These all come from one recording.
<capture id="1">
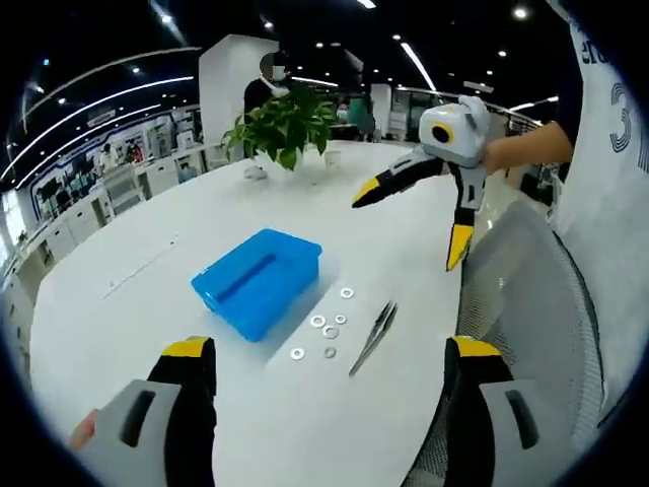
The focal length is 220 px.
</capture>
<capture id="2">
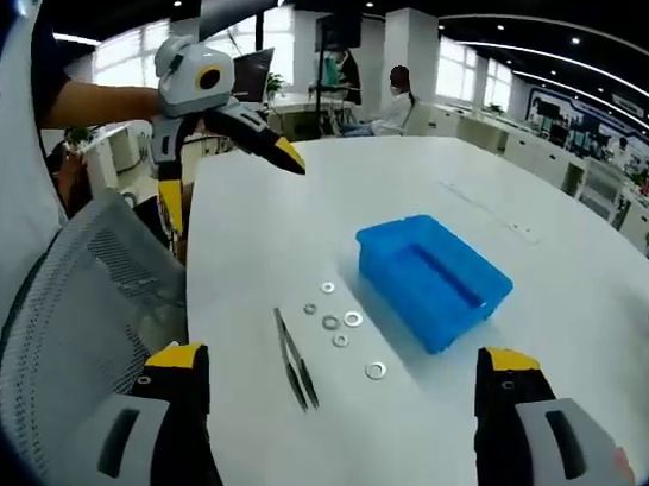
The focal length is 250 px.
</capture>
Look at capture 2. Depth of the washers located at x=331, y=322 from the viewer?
25.9 cm
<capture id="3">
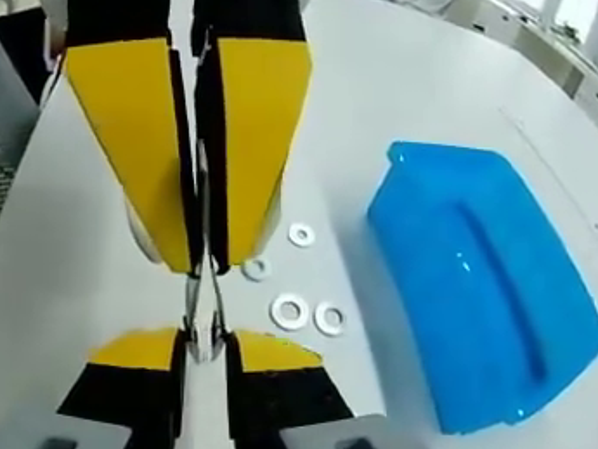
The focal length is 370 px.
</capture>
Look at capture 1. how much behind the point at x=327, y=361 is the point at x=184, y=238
22.4 cm
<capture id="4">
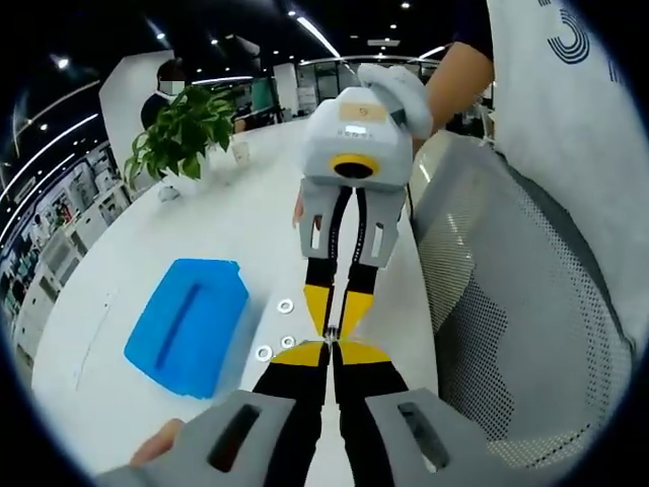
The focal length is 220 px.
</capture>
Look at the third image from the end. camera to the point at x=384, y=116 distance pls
219.7 cm
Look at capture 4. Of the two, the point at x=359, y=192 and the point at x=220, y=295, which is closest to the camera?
the point at x=359, y=192
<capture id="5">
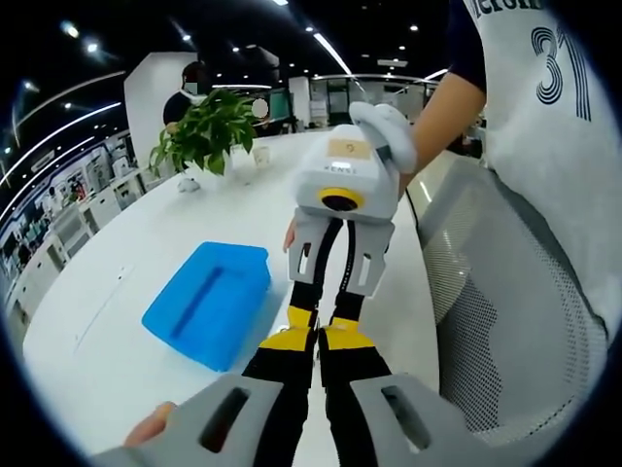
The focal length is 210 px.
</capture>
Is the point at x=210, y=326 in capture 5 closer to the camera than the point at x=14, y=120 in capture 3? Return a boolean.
false
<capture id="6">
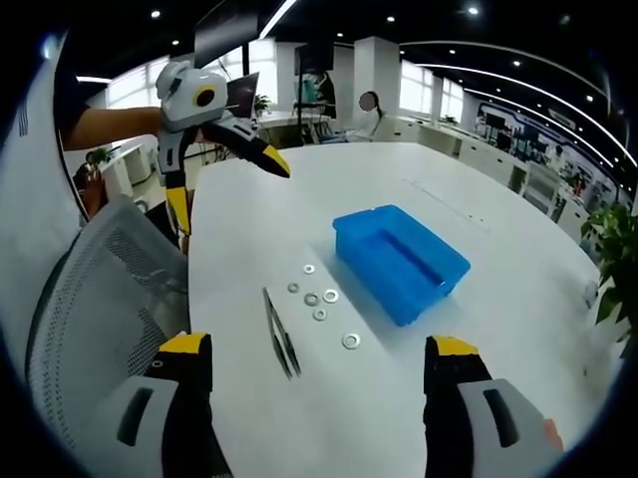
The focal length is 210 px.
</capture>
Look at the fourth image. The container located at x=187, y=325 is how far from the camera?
23.0 cm
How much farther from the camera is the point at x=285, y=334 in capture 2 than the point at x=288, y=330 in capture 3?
7.1 cm
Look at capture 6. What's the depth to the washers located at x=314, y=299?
25.4 cm
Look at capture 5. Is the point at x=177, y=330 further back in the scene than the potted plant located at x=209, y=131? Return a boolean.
false
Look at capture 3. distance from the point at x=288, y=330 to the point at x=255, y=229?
11.5 cm
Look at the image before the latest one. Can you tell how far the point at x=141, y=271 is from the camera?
31.8 cm
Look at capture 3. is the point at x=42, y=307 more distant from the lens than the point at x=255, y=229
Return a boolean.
true
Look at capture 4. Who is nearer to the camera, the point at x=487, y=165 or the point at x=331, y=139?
the point at x=331, y=139
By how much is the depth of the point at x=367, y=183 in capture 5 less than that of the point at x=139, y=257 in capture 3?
6.5 cm
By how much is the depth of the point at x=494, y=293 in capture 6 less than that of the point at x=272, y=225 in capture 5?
17.2 cm
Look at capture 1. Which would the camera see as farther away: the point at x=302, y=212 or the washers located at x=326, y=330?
the point at x=302, y=212
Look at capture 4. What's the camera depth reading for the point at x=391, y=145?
9.9 cm
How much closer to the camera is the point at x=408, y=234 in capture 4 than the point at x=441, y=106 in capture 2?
283.1 cm
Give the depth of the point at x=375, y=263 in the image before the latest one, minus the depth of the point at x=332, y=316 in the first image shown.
-11.8 cm
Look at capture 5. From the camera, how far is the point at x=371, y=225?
16.3 cm
